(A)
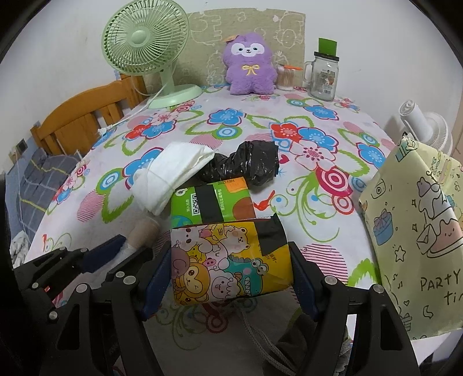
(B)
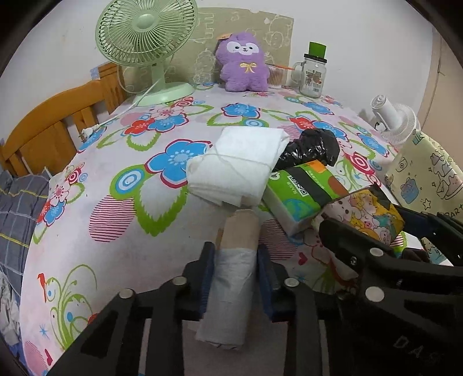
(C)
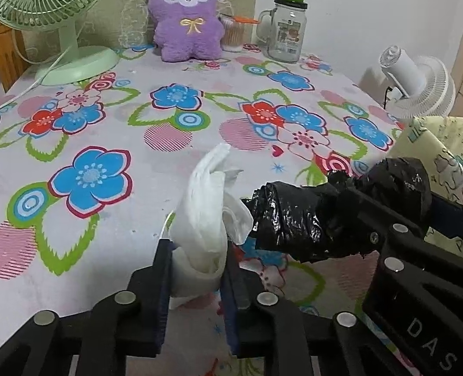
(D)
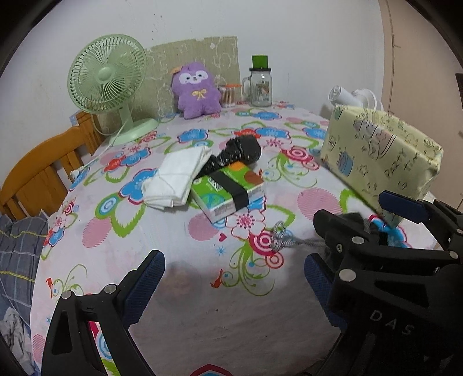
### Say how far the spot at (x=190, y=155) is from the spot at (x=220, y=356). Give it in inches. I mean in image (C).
Somewhere around 7.4 inches.

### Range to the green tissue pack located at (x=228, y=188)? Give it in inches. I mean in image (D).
Around 7.5 inches.

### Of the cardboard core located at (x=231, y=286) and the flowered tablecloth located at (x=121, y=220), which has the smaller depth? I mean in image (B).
The closer one is the cardboard core.

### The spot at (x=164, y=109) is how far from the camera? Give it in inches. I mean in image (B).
Close to 12.6 inches.

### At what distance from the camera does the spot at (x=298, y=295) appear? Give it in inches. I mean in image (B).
Around 2.6 inches.

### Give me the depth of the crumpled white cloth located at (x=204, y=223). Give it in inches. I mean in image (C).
Approximately 4.0 inches.

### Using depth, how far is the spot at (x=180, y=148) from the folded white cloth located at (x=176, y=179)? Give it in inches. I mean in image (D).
It comes to 6.6 inches.

